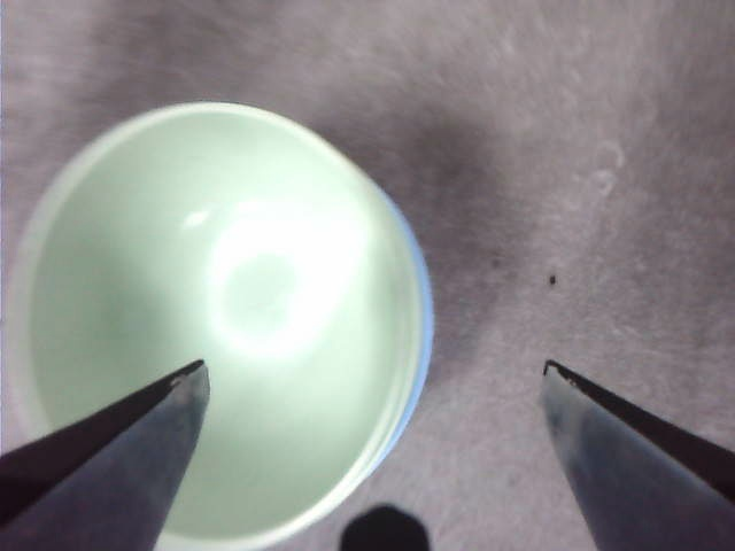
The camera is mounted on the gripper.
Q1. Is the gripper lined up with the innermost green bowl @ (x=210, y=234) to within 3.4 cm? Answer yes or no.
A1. no

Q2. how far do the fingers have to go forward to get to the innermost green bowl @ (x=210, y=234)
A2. 4.3 in

